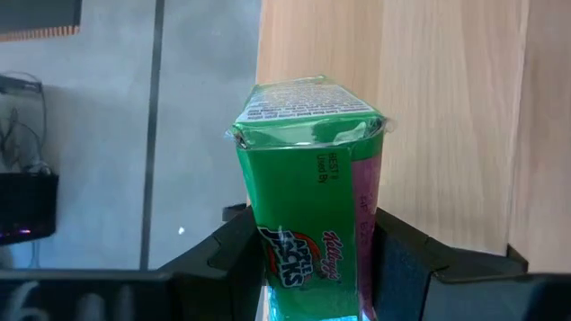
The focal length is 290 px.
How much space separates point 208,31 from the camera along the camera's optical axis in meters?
1.560

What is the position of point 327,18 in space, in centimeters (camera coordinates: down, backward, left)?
(-11.5, -23.5, -3.4)

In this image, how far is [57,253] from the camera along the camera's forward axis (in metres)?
2.163

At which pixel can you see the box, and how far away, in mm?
(308, 200), 73 mm

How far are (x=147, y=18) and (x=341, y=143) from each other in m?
2.081

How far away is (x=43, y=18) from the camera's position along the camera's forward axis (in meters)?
2.243

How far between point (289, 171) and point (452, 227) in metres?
0.173

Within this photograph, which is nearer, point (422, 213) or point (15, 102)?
point (422, 213)

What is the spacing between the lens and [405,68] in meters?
0.210

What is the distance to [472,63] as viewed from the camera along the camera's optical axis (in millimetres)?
192

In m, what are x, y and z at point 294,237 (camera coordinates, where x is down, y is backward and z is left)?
(0.020, -0.077, -0.002)

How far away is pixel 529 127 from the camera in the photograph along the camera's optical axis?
0.295 meters

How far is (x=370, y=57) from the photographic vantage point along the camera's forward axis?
0.722 ft

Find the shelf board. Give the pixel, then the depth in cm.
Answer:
[430,106], 20.2 cm

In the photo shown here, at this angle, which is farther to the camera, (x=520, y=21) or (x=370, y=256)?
(x=520, y=21)

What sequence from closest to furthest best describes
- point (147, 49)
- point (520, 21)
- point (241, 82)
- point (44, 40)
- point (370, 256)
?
point (370, 256), point (520, 21), point (241, 82), point (147, 49), point (44, 40)

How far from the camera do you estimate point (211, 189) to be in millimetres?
1549

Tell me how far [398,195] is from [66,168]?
253.2 centimetres

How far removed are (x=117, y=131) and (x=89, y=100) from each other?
14.64 inches
